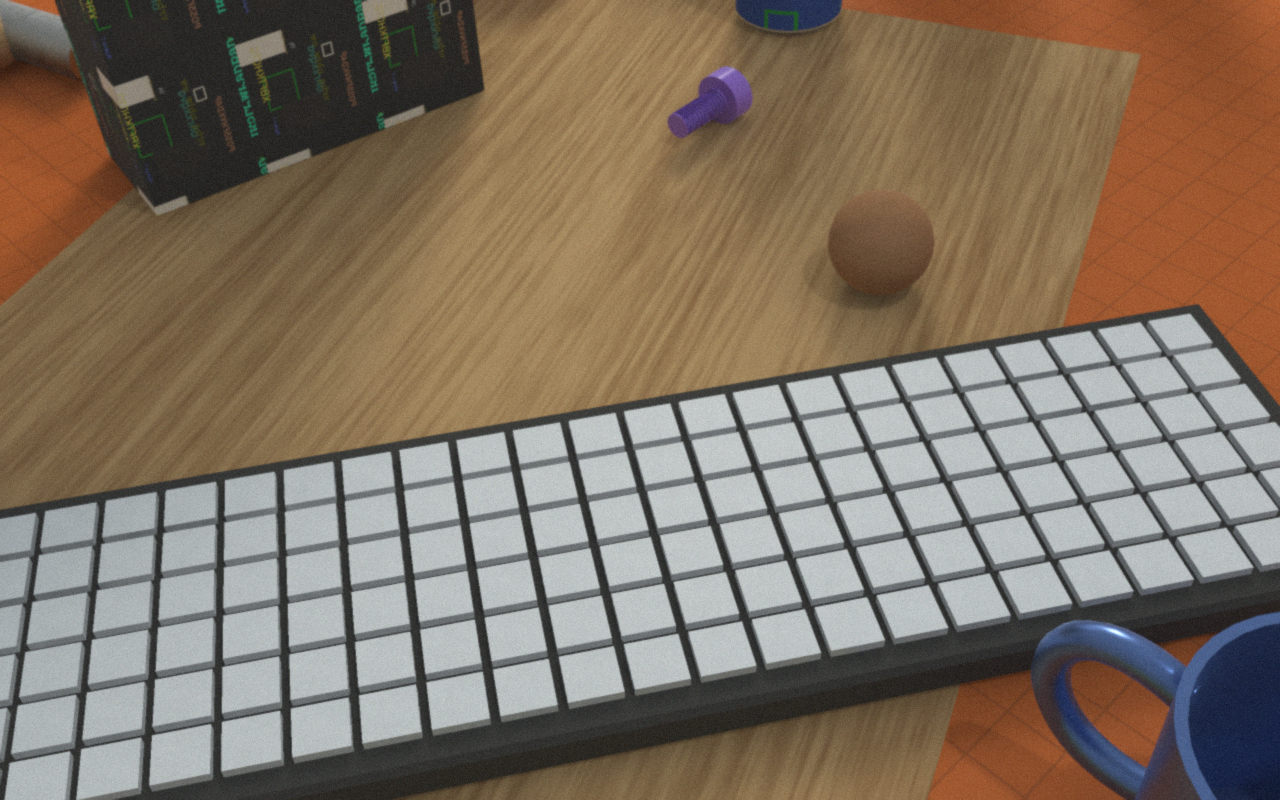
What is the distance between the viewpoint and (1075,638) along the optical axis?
0.34 meters

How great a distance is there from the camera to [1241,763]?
36.7 centimetres

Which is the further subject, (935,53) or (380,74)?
(935,53)

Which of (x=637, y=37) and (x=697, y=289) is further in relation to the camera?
(x=637, y=37)

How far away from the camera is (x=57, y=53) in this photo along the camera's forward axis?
26.21 inches

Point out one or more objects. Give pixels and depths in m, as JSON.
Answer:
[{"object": "bolt", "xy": [713, 102], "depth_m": 0.616}, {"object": "keyboard", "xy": [634, 569], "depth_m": 0.421}]

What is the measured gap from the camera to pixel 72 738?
386 millimetres

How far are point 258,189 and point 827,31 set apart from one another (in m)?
0.29

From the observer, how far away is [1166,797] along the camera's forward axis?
311 millimetres

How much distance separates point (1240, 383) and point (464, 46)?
1.194 ft

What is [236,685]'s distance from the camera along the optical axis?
0.40 metres

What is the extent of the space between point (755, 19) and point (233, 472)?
0.36 metres

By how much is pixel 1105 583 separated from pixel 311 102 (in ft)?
1.28

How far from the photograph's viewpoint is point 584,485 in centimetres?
44.8

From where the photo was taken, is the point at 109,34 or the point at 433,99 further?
the point at 433,99

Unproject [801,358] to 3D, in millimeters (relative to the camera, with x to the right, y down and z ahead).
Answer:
(59, -15, 513)

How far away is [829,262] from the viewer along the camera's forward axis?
55.4cm

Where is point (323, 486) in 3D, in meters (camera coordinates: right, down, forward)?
(-0.103, 0.028, 0.452)
